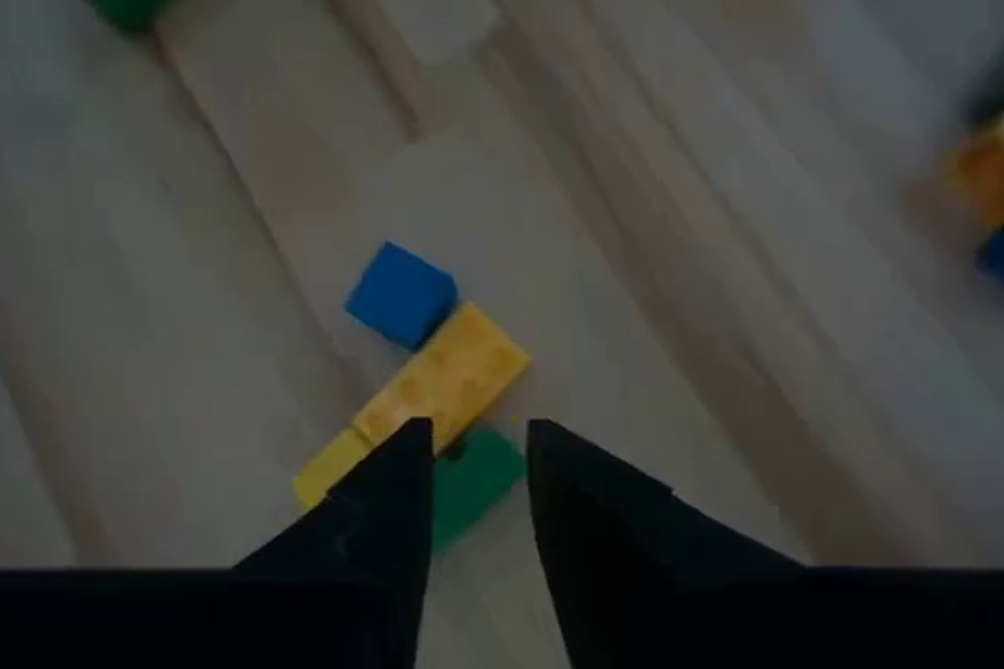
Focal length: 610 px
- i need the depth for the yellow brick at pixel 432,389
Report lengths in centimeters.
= 22.0
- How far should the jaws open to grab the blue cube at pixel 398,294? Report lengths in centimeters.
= 3.5
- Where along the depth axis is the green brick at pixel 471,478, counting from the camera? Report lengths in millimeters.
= 204
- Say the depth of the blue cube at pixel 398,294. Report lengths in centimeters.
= 21.8
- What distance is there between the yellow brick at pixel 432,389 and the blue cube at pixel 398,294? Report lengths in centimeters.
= 3.6
